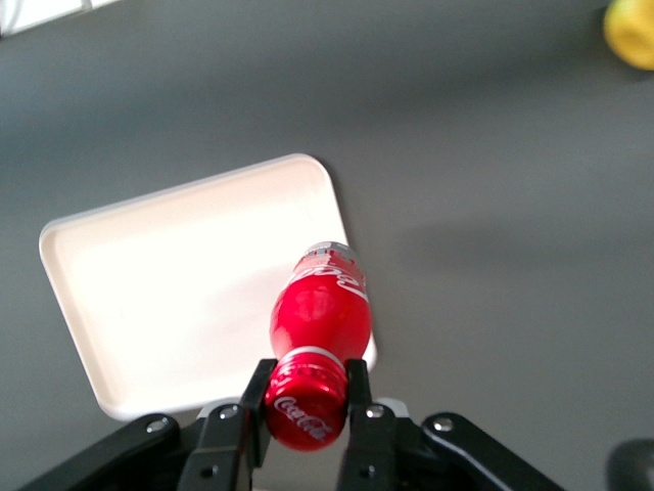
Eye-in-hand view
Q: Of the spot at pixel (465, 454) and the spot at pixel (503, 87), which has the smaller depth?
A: the spot at pixel (465, 454)
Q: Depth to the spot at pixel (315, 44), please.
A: about 41.2cm
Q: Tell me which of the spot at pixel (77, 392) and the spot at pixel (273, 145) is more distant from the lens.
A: the spot at pixel (77, 392)
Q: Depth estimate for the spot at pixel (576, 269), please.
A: about 43.3cm
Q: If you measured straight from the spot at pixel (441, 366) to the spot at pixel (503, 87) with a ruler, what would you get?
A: about 31.8cm
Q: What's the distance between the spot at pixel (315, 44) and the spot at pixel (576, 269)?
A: about 37.5cm
